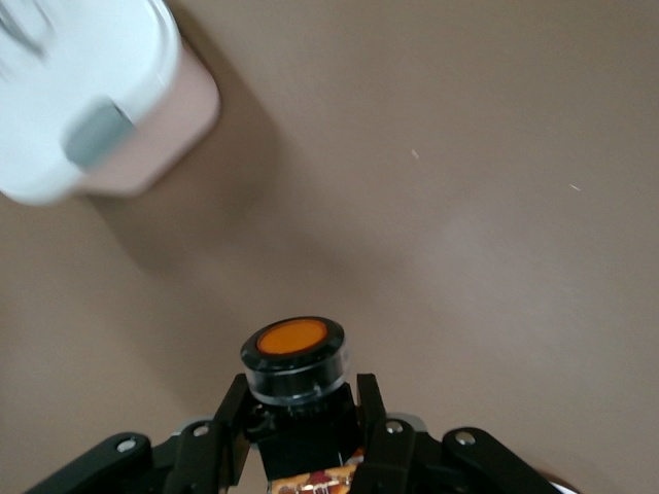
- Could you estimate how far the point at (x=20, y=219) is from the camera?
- 55.1cm.
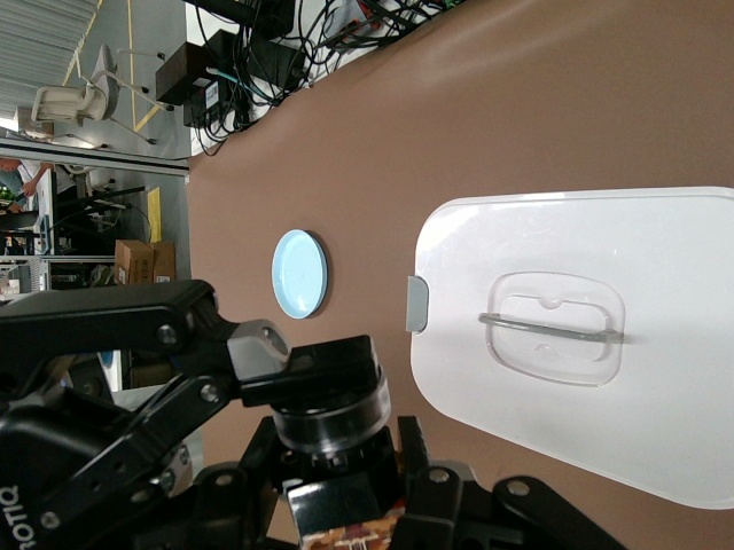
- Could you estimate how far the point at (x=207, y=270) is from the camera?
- 127.9cm.
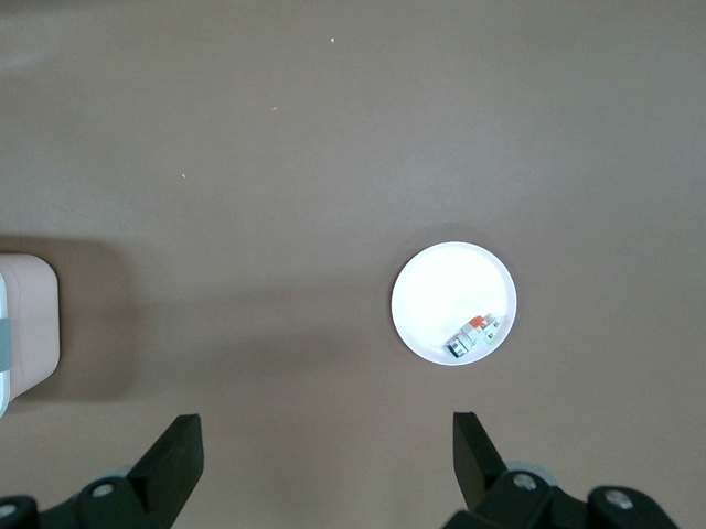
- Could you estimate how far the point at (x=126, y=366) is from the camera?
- 66.0cm.
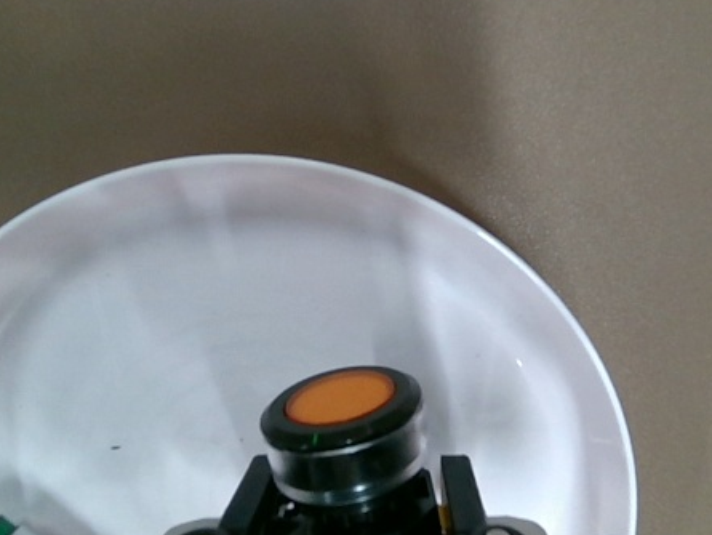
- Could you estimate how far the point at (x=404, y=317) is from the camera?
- 15.2cm.
